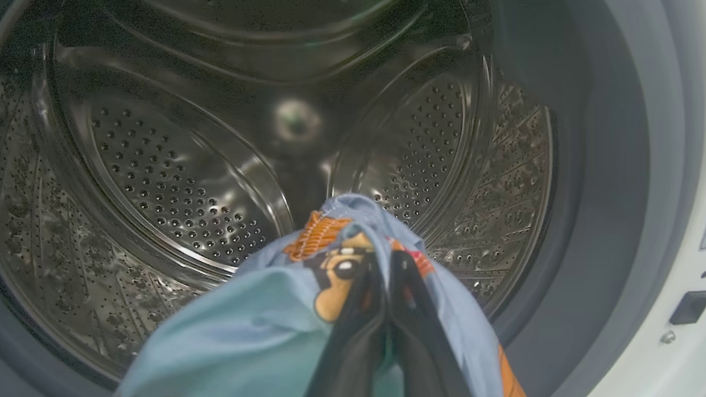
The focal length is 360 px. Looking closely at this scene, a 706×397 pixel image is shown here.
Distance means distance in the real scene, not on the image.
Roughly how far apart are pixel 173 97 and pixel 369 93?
226 millimetres

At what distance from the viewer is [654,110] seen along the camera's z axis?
0.120 m

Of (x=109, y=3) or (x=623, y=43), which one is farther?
(x=109, y=3)

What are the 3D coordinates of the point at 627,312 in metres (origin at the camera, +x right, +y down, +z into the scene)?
(0.140, 0.058, 0.162)

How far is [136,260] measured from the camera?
1.516 ft

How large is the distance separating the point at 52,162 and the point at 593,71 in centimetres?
48.3

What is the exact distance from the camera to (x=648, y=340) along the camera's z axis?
0.596 ft

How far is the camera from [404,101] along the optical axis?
18.59 inches

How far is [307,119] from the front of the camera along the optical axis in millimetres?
466

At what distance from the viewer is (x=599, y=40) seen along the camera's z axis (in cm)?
11.7

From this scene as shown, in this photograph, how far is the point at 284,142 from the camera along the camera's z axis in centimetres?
47.2

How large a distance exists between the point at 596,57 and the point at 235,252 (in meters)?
0.487

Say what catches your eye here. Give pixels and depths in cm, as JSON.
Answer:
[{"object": "drum", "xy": [169, 159], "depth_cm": 46.8}]

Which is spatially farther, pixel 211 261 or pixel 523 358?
pixel 211 261

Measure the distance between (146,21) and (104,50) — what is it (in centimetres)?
5.5

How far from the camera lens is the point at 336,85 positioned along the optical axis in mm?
456

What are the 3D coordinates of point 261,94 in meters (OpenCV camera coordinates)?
(-0.105, -0.122, 0.449)

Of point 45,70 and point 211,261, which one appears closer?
point 45,70
